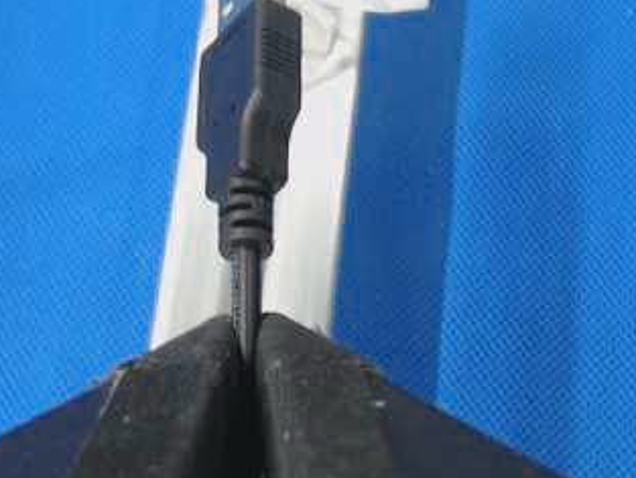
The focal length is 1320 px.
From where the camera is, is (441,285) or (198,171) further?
(441,285)

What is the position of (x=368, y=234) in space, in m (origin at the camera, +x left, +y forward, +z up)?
(-0.010, 0.254, 0.001)

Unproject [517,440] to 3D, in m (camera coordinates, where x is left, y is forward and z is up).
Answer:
(-0.036, 0.242, -0.037)

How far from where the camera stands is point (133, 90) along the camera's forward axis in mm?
262

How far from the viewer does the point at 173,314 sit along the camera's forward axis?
215 mm

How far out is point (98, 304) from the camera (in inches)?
9.59

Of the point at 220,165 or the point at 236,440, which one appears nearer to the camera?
the point at 236,440

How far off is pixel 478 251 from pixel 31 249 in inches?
3.35

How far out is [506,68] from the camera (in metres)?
0.272

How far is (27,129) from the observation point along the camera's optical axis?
256mm

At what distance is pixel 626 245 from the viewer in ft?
0.850

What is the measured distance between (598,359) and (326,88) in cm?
7.2

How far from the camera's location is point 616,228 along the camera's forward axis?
260mm

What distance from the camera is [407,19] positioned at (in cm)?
27.3

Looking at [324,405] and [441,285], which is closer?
[324,405]

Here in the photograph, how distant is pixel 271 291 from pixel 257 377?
0.088 meters

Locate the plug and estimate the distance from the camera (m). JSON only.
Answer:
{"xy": [248, 104], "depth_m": 0.150}

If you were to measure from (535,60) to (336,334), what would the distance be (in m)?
0.073
